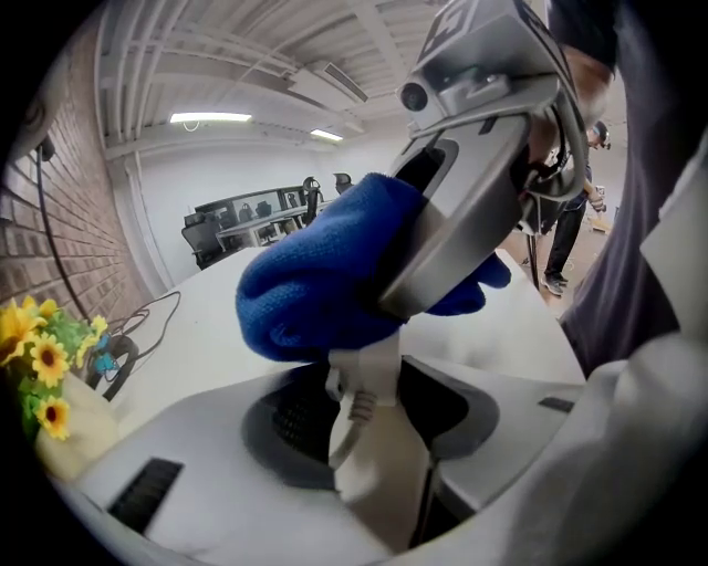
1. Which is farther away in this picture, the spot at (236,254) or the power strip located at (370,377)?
spot at (236,254)
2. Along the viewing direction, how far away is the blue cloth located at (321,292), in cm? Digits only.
6.7
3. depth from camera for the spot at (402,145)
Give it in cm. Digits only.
380.1
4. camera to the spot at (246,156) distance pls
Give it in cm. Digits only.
274.0
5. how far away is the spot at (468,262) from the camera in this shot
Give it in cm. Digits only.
6.6
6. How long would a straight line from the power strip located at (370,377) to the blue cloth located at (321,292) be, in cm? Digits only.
4.0
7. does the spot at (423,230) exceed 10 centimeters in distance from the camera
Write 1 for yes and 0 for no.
0
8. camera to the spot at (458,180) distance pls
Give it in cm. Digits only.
5.9
